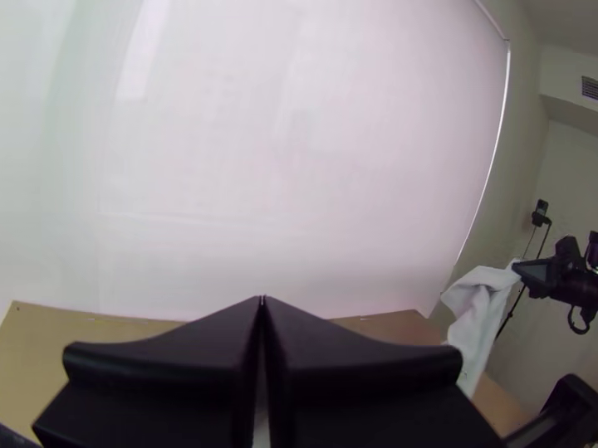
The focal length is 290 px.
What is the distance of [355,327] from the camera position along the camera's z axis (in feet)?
2.513

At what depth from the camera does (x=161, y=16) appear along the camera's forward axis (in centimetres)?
34.6

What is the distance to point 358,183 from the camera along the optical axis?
682 mm

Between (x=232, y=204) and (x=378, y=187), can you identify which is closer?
(x=232, y=204)

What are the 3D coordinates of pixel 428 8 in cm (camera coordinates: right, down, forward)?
(39.9, -61.2, 58.6)

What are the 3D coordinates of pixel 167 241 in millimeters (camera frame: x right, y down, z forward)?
(-251, 33, 511)

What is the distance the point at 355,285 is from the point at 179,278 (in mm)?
492

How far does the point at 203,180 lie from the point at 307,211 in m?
0.245

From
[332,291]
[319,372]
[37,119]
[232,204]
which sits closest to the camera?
[319,372]

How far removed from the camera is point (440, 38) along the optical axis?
0.645 m

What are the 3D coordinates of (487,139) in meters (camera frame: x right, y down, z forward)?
(0.773, -0.335, 0.939)

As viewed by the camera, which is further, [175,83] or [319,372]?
[175,83]

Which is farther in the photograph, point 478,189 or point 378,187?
point 478,189

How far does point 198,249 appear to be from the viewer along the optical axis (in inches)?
21.67

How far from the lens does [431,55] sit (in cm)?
64.8

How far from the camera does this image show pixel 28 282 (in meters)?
0.380

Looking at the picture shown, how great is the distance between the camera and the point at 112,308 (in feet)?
1.629

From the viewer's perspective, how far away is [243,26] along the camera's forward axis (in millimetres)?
420

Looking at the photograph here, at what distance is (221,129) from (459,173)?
0.825 m

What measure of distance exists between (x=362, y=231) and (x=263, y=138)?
369 millimetres

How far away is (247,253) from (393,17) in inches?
26.73

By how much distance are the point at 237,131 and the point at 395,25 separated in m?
0.492

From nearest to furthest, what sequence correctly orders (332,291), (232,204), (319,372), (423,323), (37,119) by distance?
1. (319,372)
2. (37,119)
3. (232,204)
4. (332,291)
5. (423,323)
